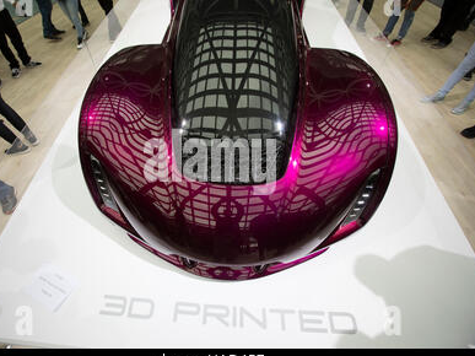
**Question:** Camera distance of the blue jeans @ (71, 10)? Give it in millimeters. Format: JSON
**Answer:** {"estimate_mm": 4243}

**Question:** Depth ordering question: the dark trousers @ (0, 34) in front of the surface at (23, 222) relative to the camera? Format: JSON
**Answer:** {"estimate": false}

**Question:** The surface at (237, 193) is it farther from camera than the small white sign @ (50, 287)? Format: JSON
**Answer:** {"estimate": false}

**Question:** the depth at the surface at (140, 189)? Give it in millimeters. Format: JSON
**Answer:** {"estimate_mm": 1553}

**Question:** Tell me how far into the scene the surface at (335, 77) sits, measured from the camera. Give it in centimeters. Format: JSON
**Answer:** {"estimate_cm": 185.1}

